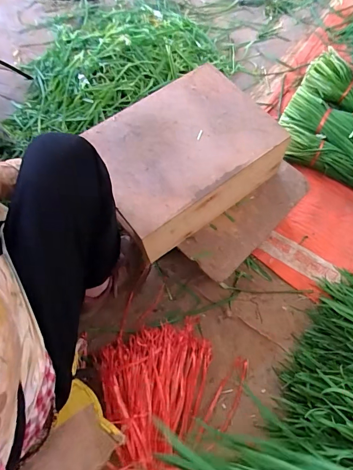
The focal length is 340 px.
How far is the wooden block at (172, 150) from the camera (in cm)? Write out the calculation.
Edge pixels: (120, 212), (274, 119)
Physical span ≈ 38.6 cm
Span in pixels = √((274 - 120)² + (212 - 119)²) = 180 px
Distance from the camera = focal length · physical span / span in pixels = 340 · 38.6 / 180 = 72.9 cm
